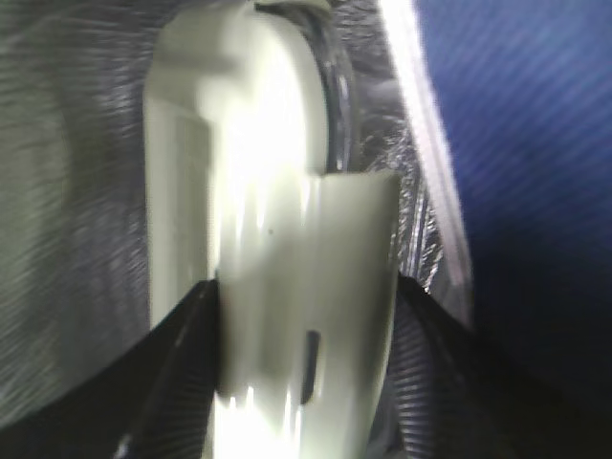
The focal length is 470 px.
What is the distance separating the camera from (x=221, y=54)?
0.10 metres

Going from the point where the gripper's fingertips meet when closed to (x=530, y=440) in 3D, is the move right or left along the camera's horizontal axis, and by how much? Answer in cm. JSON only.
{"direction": "right", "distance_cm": 2.8}

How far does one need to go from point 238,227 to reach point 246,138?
0.74 inches

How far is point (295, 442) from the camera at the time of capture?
0.11 m

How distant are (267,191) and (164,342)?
0.113ft

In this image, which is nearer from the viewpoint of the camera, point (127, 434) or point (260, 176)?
point (127, 434)

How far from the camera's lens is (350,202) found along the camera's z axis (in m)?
0.09

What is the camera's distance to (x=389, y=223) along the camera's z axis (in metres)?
0.10

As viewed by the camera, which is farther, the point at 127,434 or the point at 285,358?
the point at 285,358

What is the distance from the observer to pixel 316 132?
0.295 feet

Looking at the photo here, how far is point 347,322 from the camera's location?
0.10m

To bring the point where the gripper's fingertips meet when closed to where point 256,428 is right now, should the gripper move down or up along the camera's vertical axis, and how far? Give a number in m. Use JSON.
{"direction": "down", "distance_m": 0.024}

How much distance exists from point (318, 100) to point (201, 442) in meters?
0.07

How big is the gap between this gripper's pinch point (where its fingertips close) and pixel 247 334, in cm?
2.1

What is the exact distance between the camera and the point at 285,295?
99 mm

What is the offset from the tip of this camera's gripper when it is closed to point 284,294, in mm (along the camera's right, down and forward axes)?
(-4, -8, -22)

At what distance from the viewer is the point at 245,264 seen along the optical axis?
101mm

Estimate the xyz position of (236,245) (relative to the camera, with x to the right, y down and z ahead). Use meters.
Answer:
(-0.015, 0.007, 0.101)

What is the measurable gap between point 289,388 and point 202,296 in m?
0.03

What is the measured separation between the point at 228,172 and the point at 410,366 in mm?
57

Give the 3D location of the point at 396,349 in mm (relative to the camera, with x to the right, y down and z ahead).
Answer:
(21, 32, 111)

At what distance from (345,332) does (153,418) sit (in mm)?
44

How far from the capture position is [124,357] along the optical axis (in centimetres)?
8.3

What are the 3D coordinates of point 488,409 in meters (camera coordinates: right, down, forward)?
(0.025, 0.028, 0.066)
